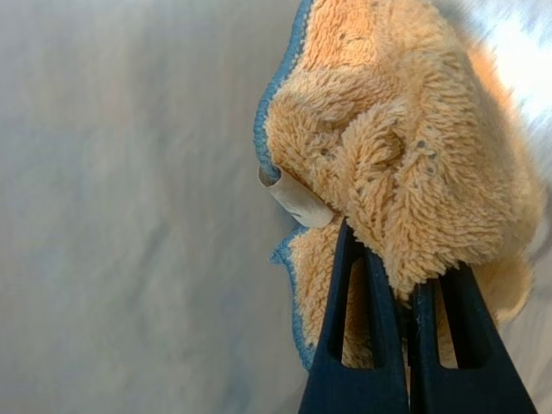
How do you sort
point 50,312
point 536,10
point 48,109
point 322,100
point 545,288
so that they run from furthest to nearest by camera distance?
point 50,312
point 48,109
point 545,288
point 536,10
point 322,100

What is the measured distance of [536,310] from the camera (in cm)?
21.9

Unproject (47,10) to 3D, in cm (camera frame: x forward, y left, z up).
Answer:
(23.6, 9.8, 8.6)

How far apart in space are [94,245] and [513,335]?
0.726 feet

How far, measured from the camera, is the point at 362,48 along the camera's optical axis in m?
0.133

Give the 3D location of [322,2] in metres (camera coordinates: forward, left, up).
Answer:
(0.139, -0.013, 0.057)

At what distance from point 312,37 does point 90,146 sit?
0.153m

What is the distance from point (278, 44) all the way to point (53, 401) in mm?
258

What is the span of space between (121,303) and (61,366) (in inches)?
2.59

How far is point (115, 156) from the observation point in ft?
0.823

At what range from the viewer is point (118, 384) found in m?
0.301

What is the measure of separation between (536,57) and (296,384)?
0.203 metres

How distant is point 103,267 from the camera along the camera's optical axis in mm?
275

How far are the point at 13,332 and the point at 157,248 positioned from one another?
115 millimetres

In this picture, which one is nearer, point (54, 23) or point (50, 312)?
point (54, 23)

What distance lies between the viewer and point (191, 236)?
0.834 feet

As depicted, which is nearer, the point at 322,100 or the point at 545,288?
the point at 322,100

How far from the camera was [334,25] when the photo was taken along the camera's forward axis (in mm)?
137

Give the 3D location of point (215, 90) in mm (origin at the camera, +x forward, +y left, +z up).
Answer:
(226, 26, 52)

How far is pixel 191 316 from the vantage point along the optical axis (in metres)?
0.271

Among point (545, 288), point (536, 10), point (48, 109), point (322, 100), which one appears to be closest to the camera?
point (322, 100)

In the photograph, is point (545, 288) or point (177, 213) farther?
point (177, 213)

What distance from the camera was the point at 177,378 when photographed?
0.945ft
